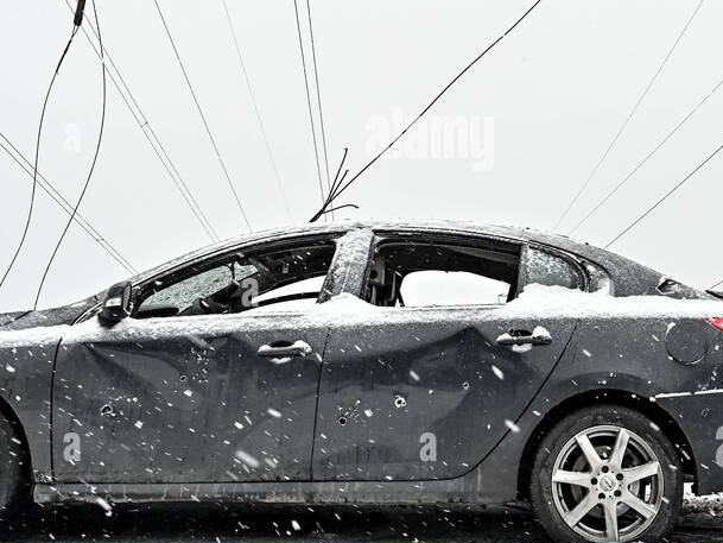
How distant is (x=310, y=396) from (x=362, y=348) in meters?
0.30

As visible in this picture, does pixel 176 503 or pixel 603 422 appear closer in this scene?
pixel 603 422

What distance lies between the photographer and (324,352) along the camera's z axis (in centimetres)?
509

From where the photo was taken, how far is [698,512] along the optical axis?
5971 mm

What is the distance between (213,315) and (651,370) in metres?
1.96

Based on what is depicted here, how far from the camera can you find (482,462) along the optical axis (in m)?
4.94

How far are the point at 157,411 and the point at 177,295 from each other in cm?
57

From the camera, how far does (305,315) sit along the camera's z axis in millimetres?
5201

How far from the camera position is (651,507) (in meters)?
4.86

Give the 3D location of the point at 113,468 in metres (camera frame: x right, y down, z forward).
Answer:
(-1.06, 0.84, 5.09)

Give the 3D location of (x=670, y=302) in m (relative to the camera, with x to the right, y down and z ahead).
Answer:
(1.38, 0.14, 5.09)

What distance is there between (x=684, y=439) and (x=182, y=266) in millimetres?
2372

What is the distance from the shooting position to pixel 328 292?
17.4ft

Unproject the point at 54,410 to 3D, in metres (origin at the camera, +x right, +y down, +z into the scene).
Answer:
(-1.33, 0.60, 5.12)

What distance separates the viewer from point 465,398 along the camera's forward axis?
4970 millimetres

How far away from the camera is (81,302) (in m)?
5.50

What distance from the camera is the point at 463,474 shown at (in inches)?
195

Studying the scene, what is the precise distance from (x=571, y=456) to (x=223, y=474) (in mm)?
1489

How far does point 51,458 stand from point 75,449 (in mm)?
109

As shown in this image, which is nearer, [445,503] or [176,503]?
[445,503]

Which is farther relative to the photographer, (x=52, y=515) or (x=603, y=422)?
(x=52, y=515)
